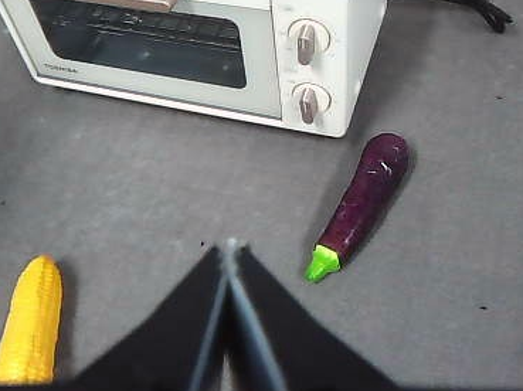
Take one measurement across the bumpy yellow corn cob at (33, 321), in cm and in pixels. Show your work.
Physical size ≈ 4.1 cm
Opposite edges: (8, 317), (58, 325)
Apparent size = √((58 - 8)² + (325 - 317)²) = 51 px
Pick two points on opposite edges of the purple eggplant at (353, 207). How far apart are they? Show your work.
Physical size ≈ 3.7 cm
Opposite edges: (341, 201), (378, 220)
Apparent size = √((378 - 341)² + (220 - 201)²) = 42 px
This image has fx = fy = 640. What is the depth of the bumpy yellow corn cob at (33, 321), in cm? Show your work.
Distance = focal length × physical size / apparent size = 640 × 4.1 / 51 = 51.5 cm
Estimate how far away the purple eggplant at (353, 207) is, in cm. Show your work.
Distance = focal length × physical size / apparent size = 640 × 3.7 / 42 = 56.4 cm
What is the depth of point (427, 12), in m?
0.779
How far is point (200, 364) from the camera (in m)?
0.087
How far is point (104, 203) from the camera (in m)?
0.638
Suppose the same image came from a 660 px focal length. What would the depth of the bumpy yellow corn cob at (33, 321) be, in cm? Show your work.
Distance = focal length × physical size / apparent size = 660 × 4.1 / 51 = 53.1 cm
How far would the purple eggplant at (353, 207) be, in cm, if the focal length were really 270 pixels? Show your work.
Distance = focal length × physical size / apparent size = 270 × 3.7 / 42 = 23.8 cm
